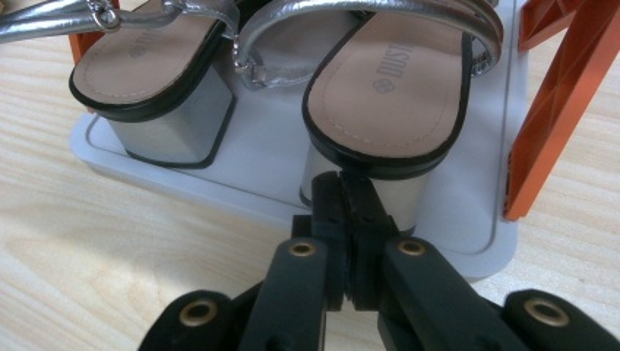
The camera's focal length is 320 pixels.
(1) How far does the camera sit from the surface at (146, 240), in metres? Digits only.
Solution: 0.162
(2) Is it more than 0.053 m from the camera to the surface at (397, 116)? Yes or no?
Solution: Yes.
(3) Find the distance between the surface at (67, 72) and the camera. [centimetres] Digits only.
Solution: 22.2
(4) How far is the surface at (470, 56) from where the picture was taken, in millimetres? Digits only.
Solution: 102
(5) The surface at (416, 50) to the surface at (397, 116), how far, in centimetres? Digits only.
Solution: 3.1
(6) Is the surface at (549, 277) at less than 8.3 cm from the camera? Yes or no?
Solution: No.
